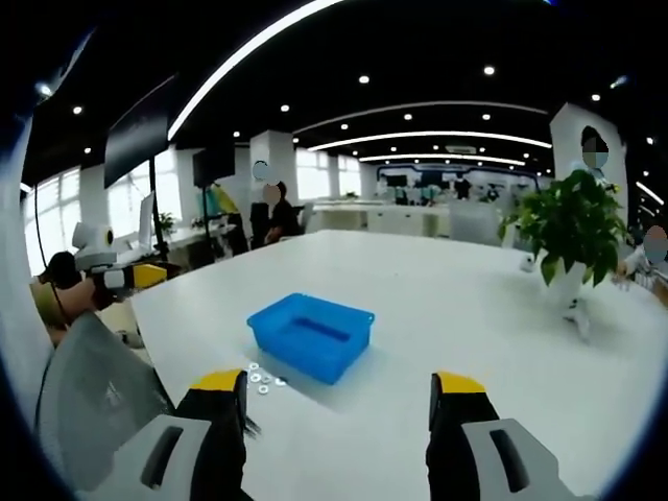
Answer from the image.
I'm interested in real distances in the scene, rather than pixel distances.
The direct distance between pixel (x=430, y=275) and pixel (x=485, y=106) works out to 12.7 ft.
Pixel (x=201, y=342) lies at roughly 1.1 ft from the camera.
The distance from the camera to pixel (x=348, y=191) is 18.3 ft.
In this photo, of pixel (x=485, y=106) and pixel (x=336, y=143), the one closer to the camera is pixel (x=485, y=106).
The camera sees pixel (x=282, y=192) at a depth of 7.1 ft.
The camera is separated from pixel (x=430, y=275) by 2.0 ft.
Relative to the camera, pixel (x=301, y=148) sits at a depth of 16.2 ft.
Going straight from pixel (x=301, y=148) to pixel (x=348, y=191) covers 5.5 ft.
